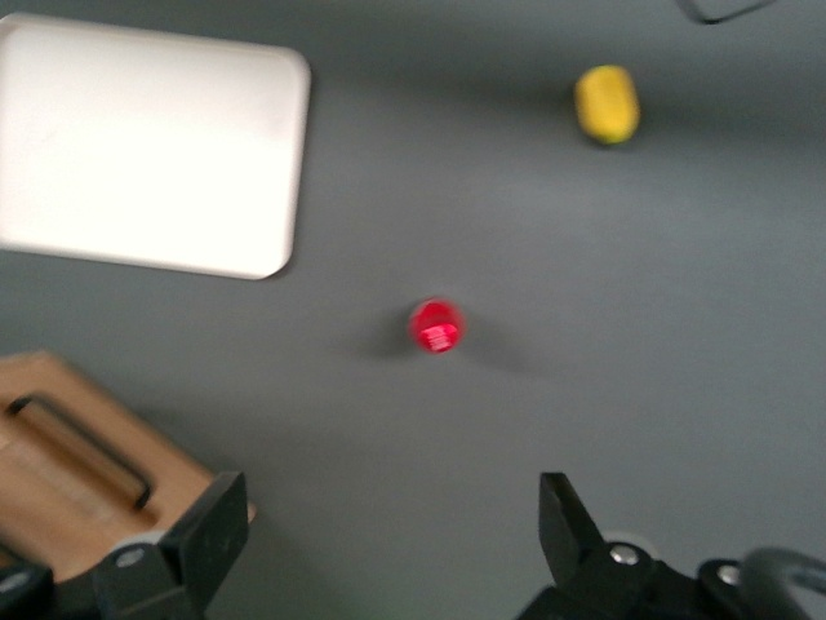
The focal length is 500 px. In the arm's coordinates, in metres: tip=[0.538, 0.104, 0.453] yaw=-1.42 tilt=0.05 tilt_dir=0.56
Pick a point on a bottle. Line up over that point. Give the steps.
Bottle: pixel (438, 327)
Spot straight below the gripper: (419, 328)
Gap right in the image ≈ 0.021 m
Gap up in the image ≈ 0.003 m
Image right, in the arm's axes = (cos(yaw), sin(yaw)) = (cos(-1.42), sin(-1.42)) = (0.150, -0.989)
Image up, in the arm's axes = (-sin(yaw), cos(yaw)) = (0.989, 0.150)
Move = gap right × image right + gap up × image up = 0.021 × (0.150, -0.989) + 0.003 × (0.989, 0.150) = (0.006, -0.020) m
Target = tip + move = (0.538, 0.104) + (0.006, -0.020) = (0.544, 0.084) m
Length of the move = √(0.006² + (-0.020)²) = 0.021 m
Already lined up (within 0.02 m)? 0.021 ≥ 0.02, so no
